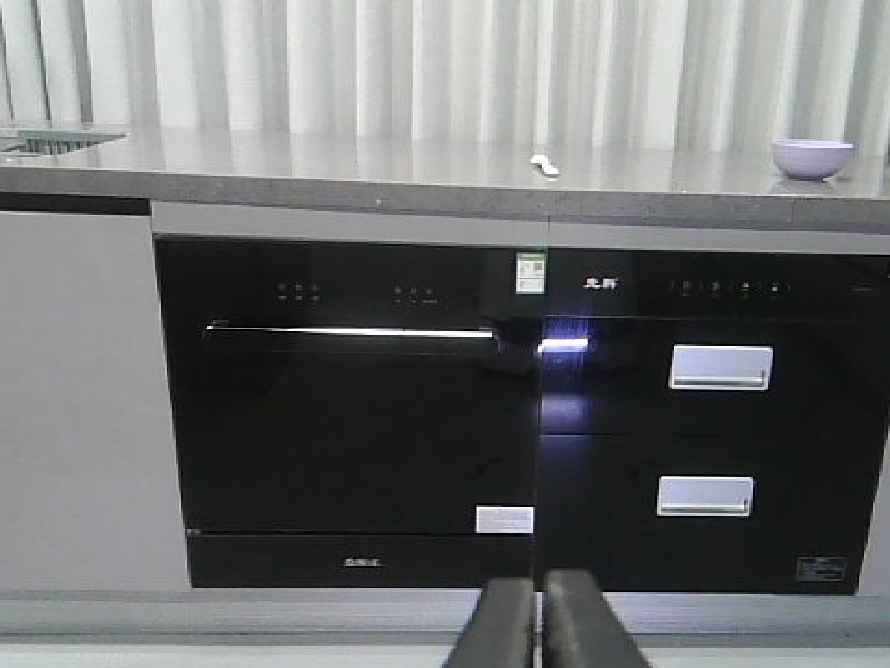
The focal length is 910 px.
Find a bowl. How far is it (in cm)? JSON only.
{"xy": [805, 158], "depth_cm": 154.8}
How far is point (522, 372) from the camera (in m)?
1.465
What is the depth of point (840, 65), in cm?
189.3
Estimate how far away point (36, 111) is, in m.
1.873
